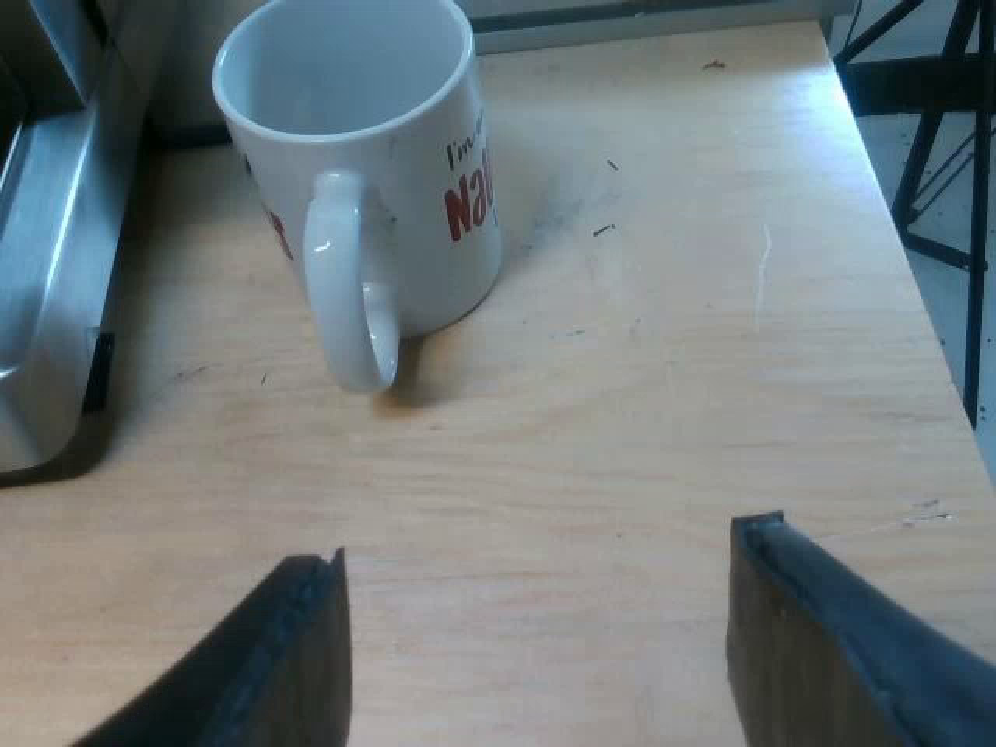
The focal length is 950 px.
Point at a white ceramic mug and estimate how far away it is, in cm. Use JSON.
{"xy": [374, 140], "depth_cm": 27.2}
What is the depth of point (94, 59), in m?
0.369
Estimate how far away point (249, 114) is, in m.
0.302
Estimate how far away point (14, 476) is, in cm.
32.7
